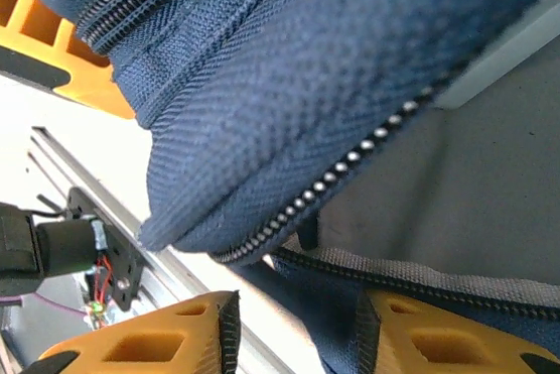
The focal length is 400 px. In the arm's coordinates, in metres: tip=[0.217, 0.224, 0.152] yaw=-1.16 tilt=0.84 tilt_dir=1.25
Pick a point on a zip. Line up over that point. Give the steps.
Zip: pixel (115, 12)
Going straight down, the gripper lands at: (312, 302)
Gap right in the image ≈ -0.009 m
Gap up in the image ≈ 0.060 m
Image right, in the arm's axes = (cos(yaw), sin(yaw)) = (cos(-1.16), sin(-1.16)) = (0.399, -0.917)
Image up, in the arm's axes = (-sin(yaw), cos(yaw)) = (0.917, 0.399)
Move = gap right · image right + gap up · image up = -0.009 · (0.399, -0.917) + 0.060 · (0.917, 0.399) = (0.051, 0.032) m
Goal = tip + move = (0.217, 0.224) + (0.051, 0.032) = (0.268, 0.256) m
Length of the move = √(0.051² + 0.032²) = 0.060 m
Lined up before the move (within 0.02 m)? 0.060 ≥ 0.02, so no
